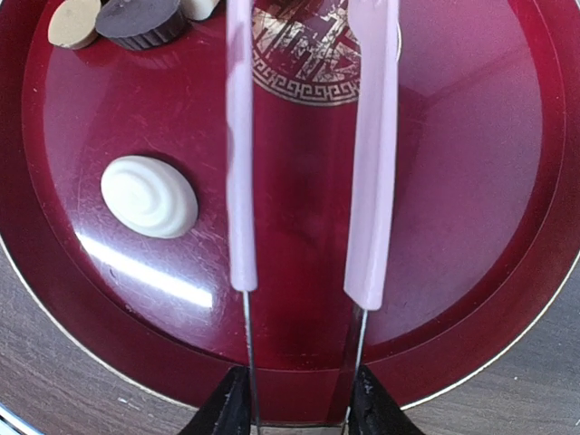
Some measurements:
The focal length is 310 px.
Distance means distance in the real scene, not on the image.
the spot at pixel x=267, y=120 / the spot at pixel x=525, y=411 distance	23.4 cm.
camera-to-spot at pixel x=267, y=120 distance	10.8 cm.
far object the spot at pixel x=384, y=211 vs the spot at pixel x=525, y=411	The spot at pixel x=525, y=411.
